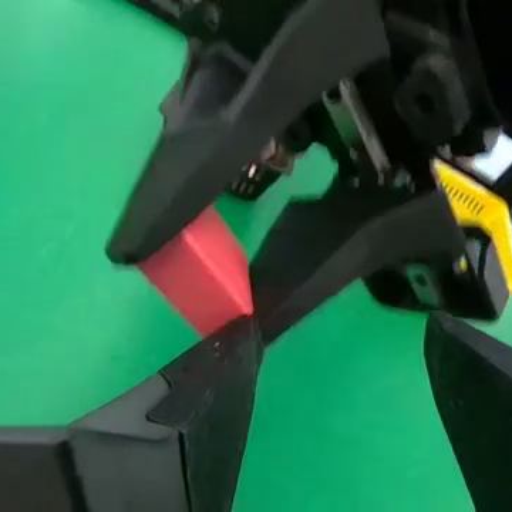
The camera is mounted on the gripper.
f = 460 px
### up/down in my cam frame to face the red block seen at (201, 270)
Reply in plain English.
In the picture, up.

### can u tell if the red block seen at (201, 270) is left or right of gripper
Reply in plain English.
Left, as far as I can tell.

